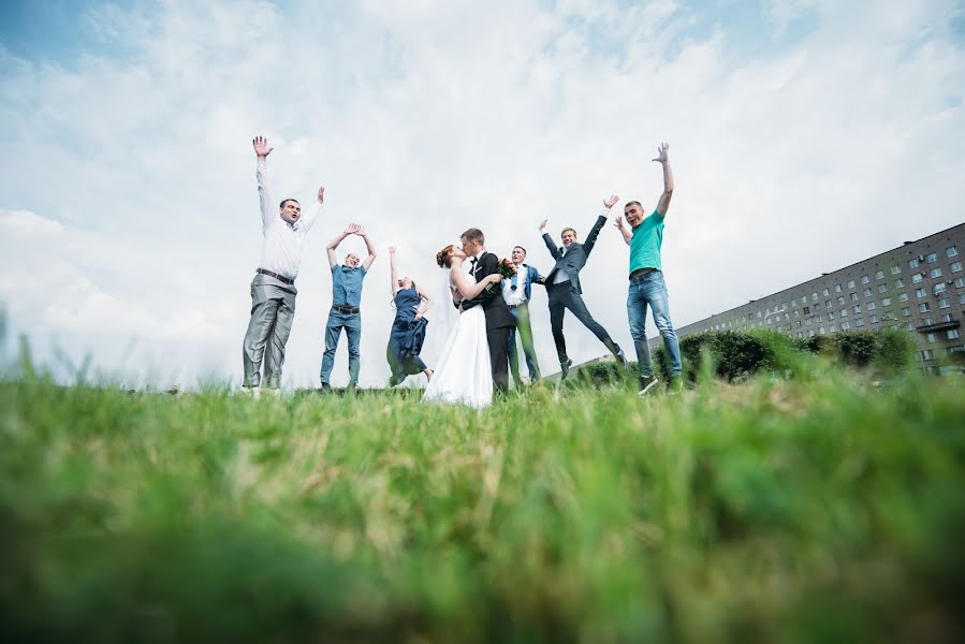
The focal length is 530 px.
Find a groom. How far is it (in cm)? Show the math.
Pixel: (490, 304)
Edges: (474, 229), (507, 390)
Size in the image = sqrt((507 - 474)**2 + (390 - 229)**2) = 164 px
Physical size ~ 149.4 cm
Depth = focal length * physical size / size in the image = 530 * 149.4 / 164 = 482.8 cm
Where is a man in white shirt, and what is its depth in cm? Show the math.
Pixel: (275, 278)
Edges: (264, 385), (266, 141)
Size in the image = sqrt((266 - 264)**2 + (385 - 141)**2) = 244 px
Physical size ~ 231.6 cm
Depth = focal length * physical size / size in the image = 530 * 231.6 / 244 = 503.1 cm
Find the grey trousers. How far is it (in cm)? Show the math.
Pixel: (267, 330)
Edges: (258, 385), (274, 278)
Size in the image = sqrt((274 - 258)**2 + (385 - 278)**2) = 108 px
Physical size ~ 101.6 cm
Depth = focal length * physical size / size in the image = 530 * 101.6 / 108 = 498.6 cm
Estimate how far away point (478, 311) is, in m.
4.86
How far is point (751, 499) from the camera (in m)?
1.50
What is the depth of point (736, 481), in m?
1.51
